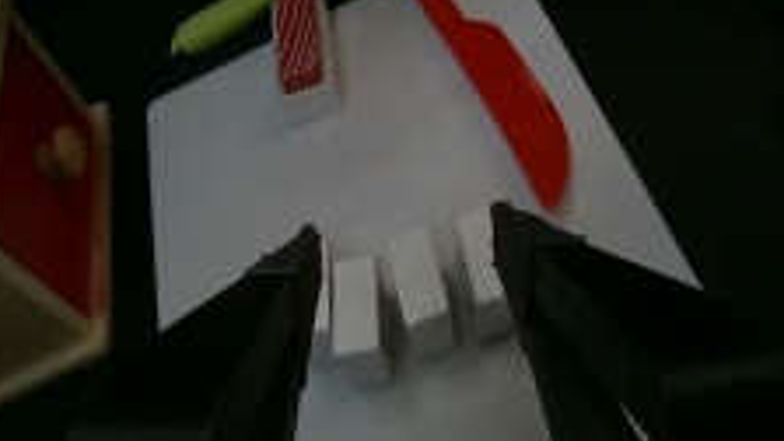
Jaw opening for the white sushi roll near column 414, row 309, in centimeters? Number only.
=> 2.0
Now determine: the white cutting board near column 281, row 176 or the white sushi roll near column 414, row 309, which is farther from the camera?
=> white cutting board
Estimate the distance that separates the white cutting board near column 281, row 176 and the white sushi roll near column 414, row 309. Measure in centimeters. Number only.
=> 12.9
